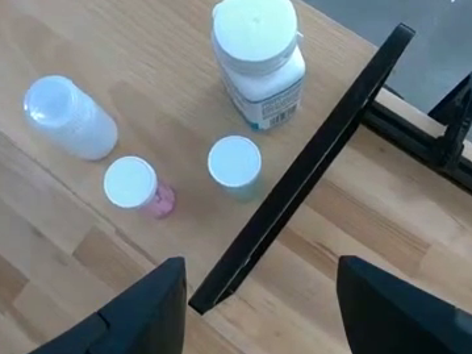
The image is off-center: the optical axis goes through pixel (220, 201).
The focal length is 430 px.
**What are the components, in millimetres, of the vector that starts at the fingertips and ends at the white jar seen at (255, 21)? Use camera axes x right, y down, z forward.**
[2, -102, 89]

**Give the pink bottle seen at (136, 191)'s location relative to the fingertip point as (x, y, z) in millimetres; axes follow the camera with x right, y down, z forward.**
[-57, -24, 104]

